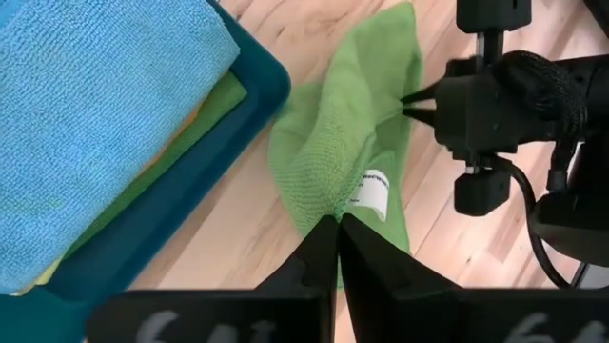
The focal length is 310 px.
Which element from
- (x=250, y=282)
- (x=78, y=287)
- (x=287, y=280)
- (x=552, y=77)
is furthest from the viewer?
(x=250, y=282)

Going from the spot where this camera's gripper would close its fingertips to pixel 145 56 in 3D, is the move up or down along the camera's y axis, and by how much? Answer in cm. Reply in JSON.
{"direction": "up", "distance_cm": 8.4}

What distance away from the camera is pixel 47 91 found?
0.15m

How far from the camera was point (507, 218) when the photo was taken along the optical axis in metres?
0.40

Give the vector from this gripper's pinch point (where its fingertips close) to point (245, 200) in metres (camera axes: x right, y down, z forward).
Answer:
(-0.067, 0.005, 0.176)

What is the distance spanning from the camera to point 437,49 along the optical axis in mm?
348

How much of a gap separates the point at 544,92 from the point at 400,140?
0.14 m

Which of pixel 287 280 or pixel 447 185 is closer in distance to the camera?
pixel 287 280

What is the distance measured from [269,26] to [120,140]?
0.17 meters

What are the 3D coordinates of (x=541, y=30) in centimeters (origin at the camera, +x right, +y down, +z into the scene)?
(31.0, -19.1, 40.3)

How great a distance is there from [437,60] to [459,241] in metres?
0.22

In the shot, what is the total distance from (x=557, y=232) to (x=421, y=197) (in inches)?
6.73

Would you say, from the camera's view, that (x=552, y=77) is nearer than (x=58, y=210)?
No

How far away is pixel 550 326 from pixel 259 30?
296mm

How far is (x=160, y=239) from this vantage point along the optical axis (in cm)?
23.7

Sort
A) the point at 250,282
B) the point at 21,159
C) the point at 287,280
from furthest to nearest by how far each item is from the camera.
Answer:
the point at 250,282
the point at 21,159
the point at 287,280

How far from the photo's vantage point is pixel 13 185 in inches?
6.08

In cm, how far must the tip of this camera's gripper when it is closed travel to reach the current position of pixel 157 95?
13.5

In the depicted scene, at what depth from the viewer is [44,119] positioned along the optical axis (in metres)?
0.16

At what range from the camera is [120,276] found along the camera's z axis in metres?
0.24

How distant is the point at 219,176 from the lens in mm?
247

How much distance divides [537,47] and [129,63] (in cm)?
47.7

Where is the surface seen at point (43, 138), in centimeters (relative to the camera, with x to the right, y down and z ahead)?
(-13.7, -1.9, 15.8)

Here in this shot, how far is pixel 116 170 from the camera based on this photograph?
0.580 feet

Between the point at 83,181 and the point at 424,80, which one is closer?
the point at 83,181

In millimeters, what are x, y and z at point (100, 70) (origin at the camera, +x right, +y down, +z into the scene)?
(-109, -55, 161)

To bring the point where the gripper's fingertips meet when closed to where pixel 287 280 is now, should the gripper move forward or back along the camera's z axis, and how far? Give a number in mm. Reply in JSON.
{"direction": "back", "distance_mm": 48}
